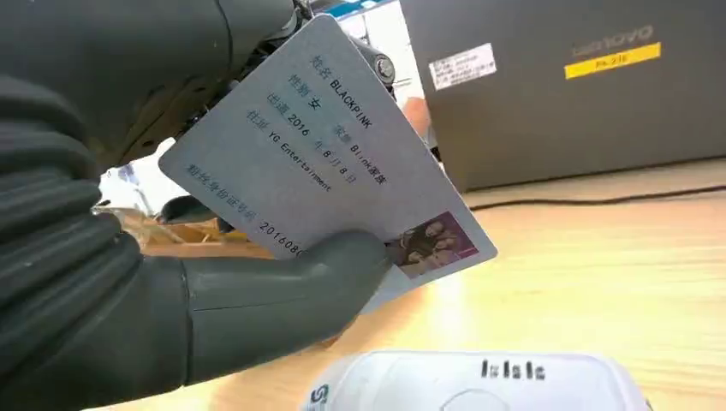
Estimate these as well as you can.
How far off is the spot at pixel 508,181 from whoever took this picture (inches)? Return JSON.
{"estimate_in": 17.7}
